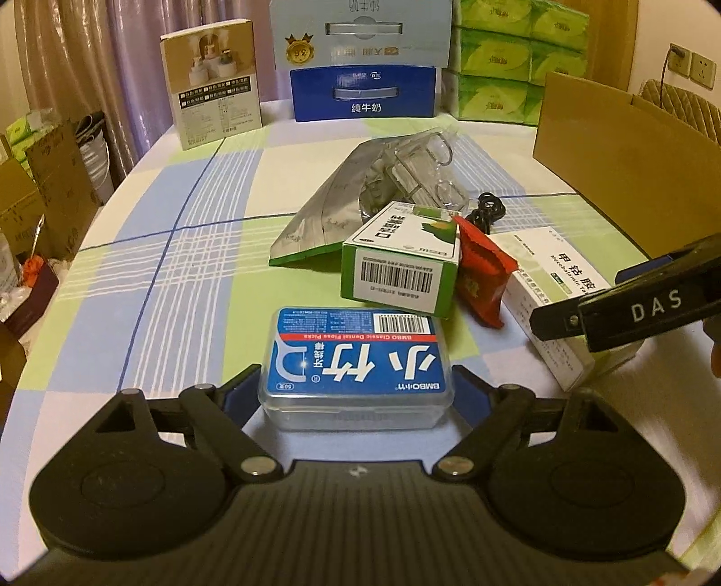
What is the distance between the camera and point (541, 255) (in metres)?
0.21

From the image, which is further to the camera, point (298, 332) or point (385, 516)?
point (298, 332)

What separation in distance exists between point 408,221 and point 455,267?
0.209 ft

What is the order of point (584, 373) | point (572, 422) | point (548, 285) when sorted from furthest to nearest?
point (548, 285) → point (584, 373) → point (572, 422)

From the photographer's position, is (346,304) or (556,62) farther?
(556,62)

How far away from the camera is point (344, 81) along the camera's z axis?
44.3 cm

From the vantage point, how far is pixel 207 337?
195mm

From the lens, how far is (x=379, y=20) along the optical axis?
1.235 feet

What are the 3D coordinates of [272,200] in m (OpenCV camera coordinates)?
(-0.082, -0.084, 0.311)

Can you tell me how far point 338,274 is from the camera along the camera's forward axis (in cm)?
23.5

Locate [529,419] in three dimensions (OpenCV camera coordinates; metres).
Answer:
(0.049, 0.038, 0.082)

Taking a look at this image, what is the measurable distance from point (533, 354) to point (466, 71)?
0.46 meters

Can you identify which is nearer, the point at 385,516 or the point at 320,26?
the point at 385,516

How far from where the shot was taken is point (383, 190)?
25.0 cm

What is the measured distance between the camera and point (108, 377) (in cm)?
16.8

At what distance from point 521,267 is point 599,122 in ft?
0.76

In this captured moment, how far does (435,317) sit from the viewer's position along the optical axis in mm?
160

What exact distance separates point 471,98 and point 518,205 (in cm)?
27.9

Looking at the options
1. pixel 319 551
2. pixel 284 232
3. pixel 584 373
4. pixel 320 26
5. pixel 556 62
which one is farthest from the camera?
pixel 556 62

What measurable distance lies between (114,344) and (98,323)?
0.112 feet

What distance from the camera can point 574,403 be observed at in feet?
0.25

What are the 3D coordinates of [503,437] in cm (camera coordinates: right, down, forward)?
(3.5, 3.6, 6.9)

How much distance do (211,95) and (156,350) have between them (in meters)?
0.39
